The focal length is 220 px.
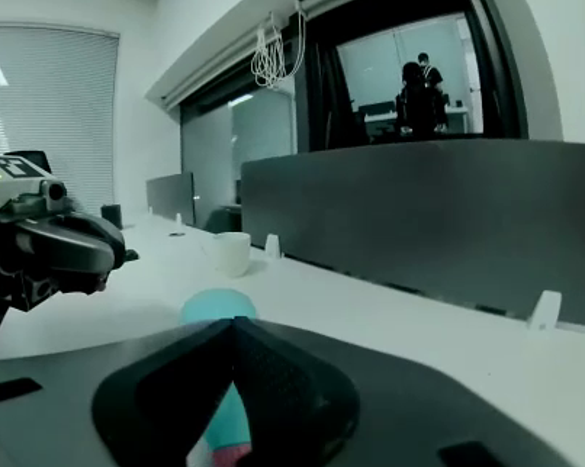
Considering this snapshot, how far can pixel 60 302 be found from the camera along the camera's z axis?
0.238 meters

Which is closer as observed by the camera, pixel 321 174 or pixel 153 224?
pixel 321 174

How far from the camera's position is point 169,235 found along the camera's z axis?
75.6 centimetres

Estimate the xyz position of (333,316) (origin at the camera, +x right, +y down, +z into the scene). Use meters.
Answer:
(0.063, 0.124, 0.329)

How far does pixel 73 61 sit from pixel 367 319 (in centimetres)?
223.5

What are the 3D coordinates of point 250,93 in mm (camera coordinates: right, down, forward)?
(-264, -1017, 1389)

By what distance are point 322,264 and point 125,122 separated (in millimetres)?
1834

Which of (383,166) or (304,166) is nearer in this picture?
(383,166)

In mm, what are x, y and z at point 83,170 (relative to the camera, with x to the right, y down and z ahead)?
(-1512, -449, 1102)

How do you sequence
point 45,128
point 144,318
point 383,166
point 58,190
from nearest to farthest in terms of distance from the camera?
point 58,190
point 144,318
point 383,166
point 45,128

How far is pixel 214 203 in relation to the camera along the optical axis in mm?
1895

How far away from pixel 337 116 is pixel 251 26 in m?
0.627

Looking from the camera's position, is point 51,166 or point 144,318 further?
point 51,166

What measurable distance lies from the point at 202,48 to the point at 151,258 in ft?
3.968

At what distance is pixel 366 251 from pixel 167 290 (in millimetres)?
375

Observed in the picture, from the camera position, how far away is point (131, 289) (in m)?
0.336

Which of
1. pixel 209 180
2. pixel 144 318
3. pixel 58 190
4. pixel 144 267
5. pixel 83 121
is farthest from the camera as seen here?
pixel 209 180

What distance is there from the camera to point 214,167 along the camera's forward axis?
1.782 meters

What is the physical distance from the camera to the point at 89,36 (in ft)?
2.704

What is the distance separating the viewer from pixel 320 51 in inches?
32.70

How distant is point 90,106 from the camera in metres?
1.028

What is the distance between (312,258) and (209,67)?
4.350ft

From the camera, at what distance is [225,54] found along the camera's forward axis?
962 millimetres
